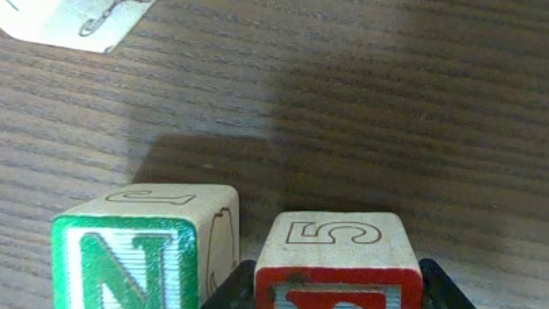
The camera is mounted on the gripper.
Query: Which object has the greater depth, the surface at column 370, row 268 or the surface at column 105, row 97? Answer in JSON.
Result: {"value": "surface at column 105, row 97"}
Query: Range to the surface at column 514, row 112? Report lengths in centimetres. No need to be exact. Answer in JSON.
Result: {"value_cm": 10}
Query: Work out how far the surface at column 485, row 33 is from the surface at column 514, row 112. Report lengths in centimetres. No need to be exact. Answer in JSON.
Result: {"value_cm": 2}
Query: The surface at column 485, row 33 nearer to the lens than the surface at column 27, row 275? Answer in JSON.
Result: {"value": true}
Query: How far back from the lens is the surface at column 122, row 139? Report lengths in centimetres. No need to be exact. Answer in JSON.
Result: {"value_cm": 12}
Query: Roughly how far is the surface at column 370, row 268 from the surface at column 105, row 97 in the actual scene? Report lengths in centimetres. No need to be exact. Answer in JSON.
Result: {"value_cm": 8}
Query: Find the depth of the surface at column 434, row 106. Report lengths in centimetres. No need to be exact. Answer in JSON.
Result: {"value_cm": 10}
